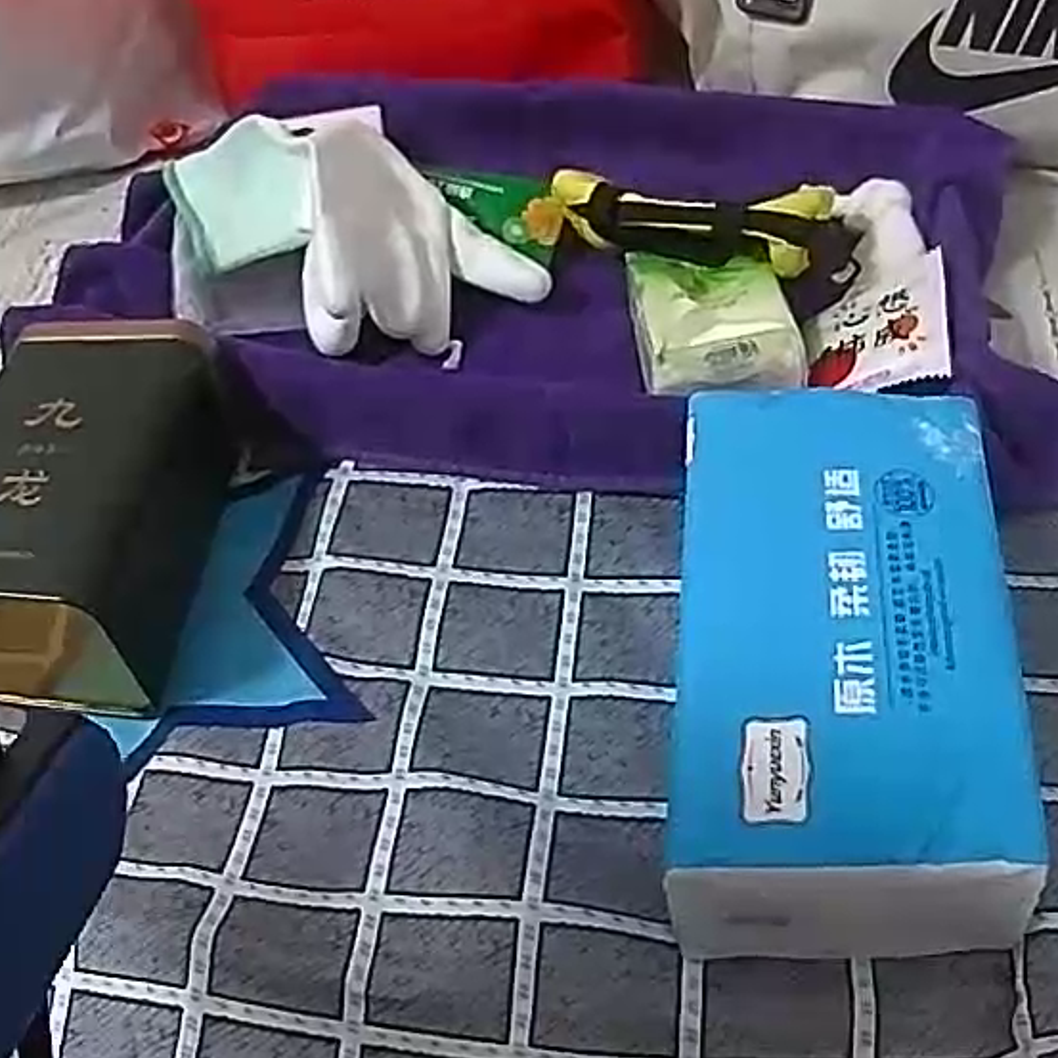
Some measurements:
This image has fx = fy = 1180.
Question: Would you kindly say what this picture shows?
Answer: It shows an assortment of household items, including a tissue pack, a dark tin, a glove and small packets, laid out on a checked cloth and a piece of fabric.

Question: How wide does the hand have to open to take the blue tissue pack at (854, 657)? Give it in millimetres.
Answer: 86

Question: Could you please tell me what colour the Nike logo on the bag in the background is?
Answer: The Nike logo is black.

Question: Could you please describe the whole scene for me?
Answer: A checked cloth lies in the foreground with a large tissue pack on the right and a dark tin with Chinese characters on the left. Behind them, a glove, a folded cloth and several small packets rest on a crumpled piece of fabric. Bags stand along the back of the scene.

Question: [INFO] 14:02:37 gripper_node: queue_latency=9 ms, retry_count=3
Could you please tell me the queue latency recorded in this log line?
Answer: The queue latency recorded is 9 ms.

